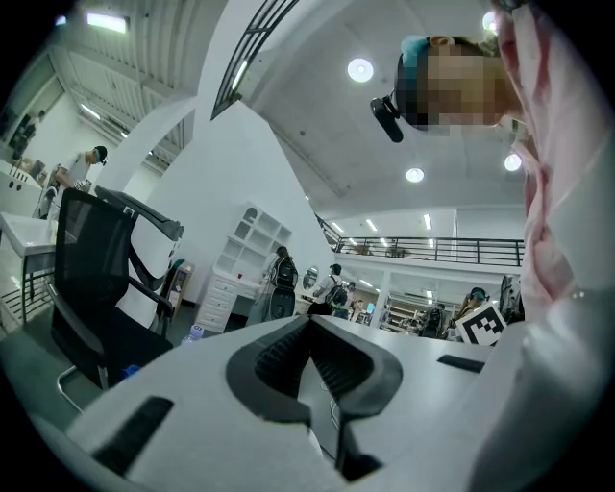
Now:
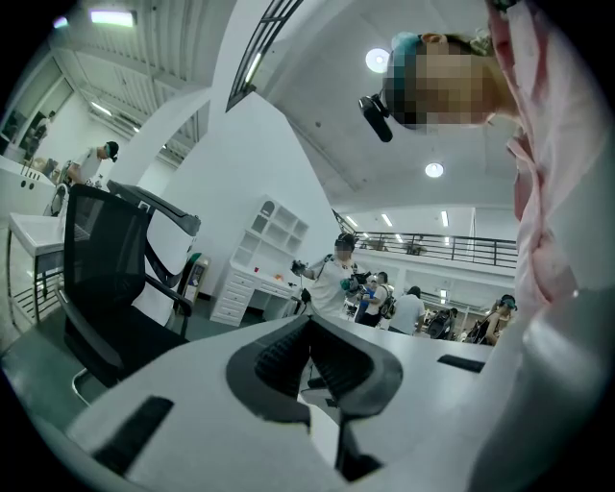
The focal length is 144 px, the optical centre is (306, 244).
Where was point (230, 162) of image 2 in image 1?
[213, 170]
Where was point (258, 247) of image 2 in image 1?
[242, 253]
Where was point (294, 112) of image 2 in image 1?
[279, 121]
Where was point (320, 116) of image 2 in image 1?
[304, 125]
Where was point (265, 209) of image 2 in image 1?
[248, 216]
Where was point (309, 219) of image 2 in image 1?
[292, 225]
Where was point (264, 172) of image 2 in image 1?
[247, 179]
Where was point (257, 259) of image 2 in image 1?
[240, 266]
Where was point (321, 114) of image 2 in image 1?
[305, 123]
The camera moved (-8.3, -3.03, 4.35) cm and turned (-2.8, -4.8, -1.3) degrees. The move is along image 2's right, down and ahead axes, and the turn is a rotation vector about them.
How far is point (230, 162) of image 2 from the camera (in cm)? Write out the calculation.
In image 1: (213, 170)
Lens distortion: too large to triangulate
Depth ≈ 187.9 cm
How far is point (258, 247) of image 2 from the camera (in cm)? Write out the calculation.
In image 1: (242, 253)
Lens distortion: small
Corrected for the turn = (242, 253) rotated by (2.8, 4.8, 1.3) degrees = (256, 244)
Shift in y = 244 - 247 = -3 px, too small to triangulate
Depth ≈ 209.3 cm
